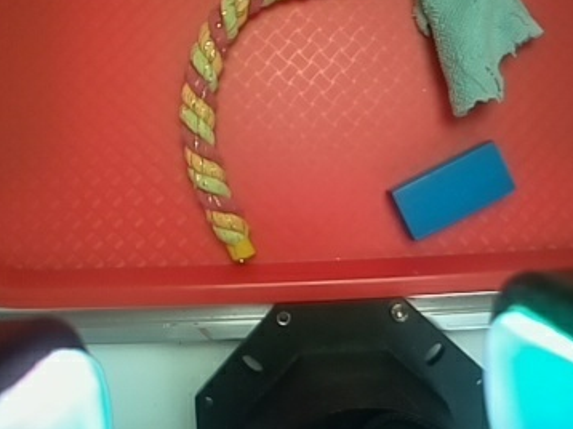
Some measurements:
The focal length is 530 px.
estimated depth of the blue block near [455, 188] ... 27 centimeters
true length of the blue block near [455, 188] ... 6 centimeters
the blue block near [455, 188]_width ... 3 centimeters
